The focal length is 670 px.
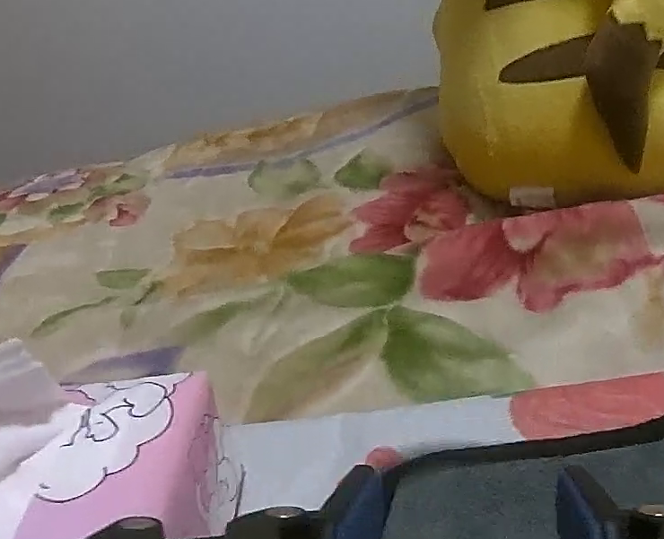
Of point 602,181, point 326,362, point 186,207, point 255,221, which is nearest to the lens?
point 326,362

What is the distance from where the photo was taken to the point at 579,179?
0.418 m

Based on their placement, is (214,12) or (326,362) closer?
(326,362)

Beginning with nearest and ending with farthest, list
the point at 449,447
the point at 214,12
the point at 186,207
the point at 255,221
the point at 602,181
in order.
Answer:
the point at 449,447 < the point at 602,181 < the point at 255,221 < the point at 186,207 < the point at 214,12

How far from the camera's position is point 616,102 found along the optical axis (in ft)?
1.230

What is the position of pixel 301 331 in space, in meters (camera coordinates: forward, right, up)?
(0.379, -0.018, -0.035)

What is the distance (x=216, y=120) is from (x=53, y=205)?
35.13 inches

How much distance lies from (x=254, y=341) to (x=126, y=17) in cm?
124.8

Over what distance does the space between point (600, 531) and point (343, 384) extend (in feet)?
0.772

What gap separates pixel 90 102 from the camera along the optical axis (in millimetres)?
1484

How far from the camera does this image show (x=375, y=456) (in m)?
0.247

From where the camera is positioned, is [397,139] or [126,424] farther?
[397,139]

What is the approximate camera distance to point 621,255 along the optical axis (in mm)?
373

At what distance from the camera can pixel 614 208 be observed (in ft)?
1.339

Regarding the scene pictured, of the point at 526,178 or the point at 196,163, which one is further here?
the point at 196,163

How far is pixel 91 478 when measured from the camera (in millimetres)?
182

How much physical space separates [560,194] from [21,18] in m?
1.432

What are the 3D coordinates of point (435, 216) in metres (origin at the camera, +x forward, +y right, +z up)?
(0.467, 0.072, 0.038)

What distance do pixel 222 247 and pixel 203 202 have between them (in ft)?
0.344

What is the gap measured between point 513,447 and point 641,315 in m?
0.140

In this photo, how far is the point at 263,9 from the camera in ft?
4.471

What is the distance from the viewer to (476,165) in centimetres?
46.2

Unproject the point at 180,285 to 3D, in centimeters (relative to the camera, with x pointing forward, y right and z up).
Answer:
(47.2, -10.9, -1.0)
